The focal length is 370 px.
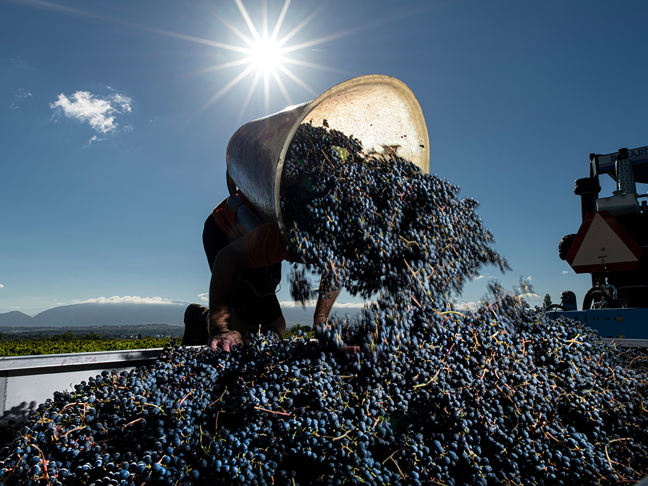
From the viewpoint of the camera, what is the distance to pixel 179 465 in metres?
1.00

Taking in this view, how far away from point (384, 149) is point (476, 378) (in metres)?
1.45

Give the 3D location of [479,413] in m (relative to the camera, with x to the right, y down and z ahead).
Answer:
(0.49, 0.53, 1.17)

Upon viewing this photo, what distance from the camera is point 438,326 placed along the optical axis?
1381mm

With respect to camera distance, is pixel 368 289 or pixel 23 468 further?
pixel 368 289

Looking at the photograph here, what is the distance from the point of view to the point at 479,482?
1.02 m

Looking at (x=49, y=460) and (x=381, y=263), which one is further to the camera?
(x=381, y=263)

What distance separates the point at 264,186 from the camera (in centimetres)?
171

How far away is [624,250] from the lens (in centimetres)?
279

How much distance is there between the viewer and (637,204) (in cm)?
305

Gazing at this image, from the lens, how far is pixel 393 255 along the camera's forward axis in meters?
1.64

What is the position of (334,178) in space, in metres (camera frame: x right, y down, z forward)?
(0.05, -0.30, 1.77)

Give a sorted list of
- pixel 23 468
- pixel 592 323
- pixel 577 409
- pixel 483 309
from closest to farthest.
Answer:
pixel 23 468 → pixel 577 409 → pixel 483 309 → pixel 592 323

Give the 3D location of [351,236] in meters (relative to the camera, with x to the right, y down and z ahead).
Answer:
(0.12, -0.03, 1.64)

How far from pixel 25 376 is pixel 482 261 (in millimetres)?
2119

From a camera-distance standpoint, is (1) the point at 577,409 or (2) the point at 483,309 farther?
(2) the point at 483,309

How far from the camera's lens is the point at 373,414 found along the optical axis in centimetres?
114

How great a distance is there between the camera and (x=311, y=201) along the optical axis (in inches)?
69.0

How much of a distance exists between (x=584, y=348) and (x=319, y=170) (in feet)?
4.67

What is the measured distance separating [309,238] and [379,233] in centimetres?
31

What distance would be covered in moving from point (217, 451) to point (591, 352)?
1.58 m

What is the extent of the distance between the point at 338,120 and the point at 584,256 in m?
2.26

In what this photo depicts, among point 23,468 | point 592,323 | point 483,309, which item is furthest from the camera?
point 592,323
